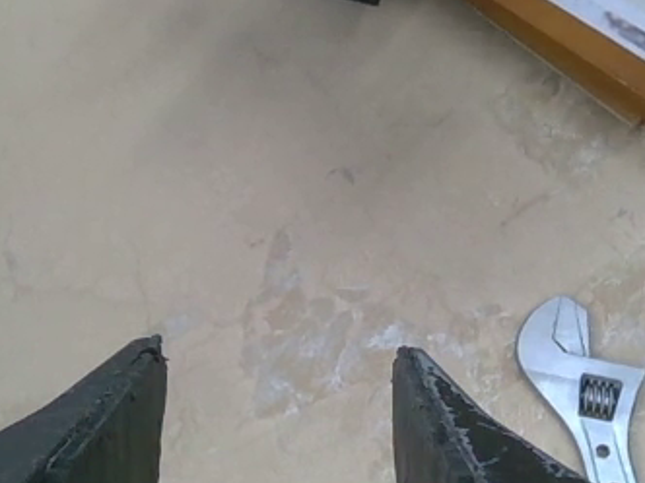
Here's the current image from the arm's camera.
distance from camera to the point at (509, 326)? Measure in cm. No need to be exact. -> 47 centimeters
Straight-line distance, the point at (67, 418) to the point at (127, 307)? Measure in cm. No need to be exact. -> 44 centimeters
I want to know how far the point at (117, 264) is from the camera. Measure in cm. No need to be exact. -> 54 centimeters
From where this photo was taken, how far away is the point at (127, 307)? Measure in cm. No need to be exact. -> 53 centimeters
